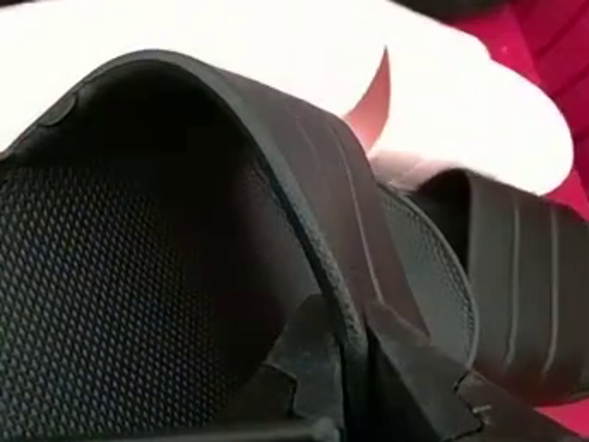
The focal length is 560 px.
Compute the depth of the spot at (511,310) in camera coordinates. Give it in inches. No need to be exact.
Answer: 9 in
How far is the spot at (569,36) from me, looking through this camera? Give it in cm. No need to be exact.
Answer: 32 cm
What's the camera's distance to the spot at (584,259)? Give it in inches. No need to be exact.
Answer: 10 in
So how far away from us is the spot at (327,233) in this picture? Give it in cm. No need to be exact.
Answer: 9 cm
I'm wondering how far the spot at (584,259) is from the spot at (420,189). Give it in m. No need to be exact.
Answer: 0.08 m
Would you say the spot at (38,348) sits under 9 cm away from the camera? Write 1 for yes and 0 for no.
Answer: 0
